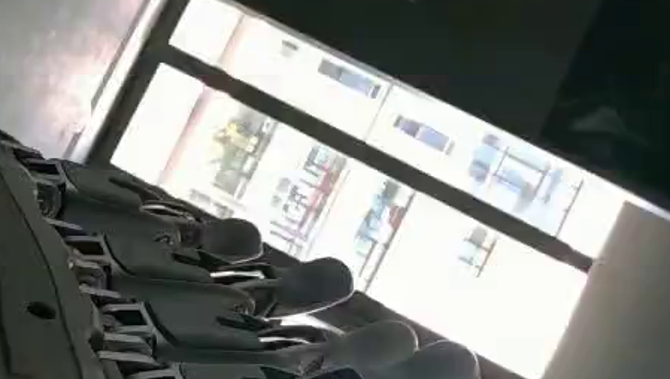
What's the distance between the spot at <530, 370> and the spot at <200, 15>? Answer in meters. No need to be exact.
1.9
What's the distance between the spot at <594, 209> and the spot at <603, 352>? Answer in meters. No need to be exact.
0.6
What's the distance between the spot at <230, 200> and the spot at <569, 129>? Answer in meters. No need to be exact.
2.3
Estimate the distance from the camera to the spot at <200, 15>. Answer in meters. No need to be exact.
2.6
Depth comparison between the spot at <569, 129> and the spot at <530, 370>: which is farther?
spot at <530, 370>
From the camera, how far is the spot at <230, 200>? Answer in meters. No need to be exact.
2.6
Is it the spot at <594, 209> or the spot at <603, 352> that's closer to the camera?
spot at <603, 352>
